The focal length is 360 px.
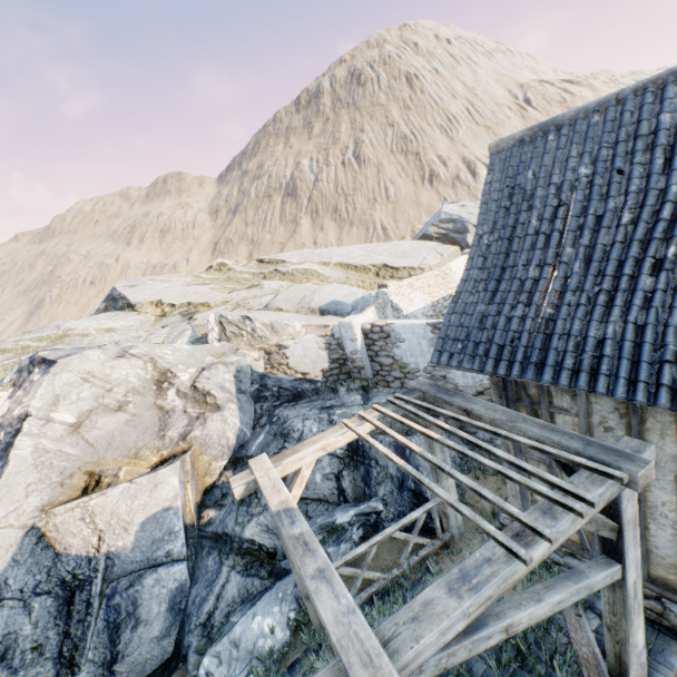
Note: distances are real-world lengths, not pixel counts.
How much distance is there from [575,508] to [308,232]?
5937cm

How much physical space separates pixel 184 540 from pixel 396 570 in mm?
3950

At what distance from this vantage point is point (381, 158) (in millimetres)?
61082

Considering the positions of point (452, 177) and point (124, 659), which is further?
point (452, 177)

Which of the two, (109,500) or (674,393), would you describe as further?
(109,500)

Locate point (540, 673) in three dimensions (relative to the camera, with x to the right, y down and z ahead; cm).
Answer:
(245, 405, 431)

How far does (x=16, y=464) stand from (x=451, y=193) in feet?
183

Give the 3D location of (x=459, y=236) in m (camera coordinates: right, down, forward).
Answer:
(8.18, -6.91, 24.12)

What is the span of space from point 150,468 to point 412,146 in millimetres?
65002

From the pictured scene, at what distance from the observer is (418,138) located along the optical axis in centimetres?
6039

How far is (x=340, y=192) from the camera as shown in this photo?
6052 centimetres

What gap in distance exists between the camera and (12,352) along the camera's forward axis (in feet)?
49.1

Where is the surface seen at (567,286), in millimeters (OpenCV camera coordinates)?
(2831, -643, 4410)

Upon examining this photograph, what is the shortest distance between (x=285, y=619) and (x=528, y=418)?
16.4 ft

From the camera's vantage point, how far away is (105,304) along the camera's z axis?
19.9 meters

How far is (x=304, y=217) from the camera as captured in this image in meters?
61.3

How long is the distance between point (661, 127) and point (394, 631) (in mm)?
5846

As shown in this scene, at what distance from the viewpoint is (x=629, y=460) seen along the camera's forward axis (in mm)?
3196

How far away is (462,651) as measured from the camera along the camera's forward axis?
2609 mm

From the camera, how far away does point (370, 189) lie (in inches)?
2286

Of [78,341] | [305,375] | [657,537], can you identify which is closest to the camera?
[657,537]

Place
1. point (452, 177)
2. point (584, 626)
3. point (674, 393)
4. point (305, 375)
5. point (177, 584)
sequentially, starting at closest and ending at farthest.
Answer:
point (674, 393)
point (584, 626)
point (177, 584)
point (305, 375)
point (452, 177)

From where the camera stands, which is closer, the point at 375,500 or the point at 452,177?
the point at 375,500
